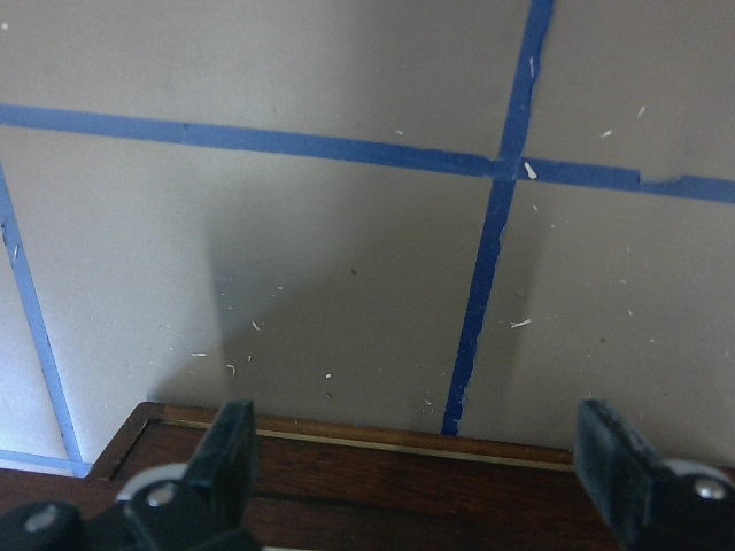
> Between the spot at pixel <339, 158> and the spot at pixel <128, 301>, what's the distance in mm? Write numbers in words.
one hundred forty-two millimetres
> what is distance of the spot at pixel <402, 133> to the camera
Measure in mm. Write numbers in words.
two hundred twenty-five millimetres
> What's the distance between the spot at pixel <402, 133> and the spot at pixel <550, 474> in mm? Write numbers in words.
one hundred ninety-three millimetres
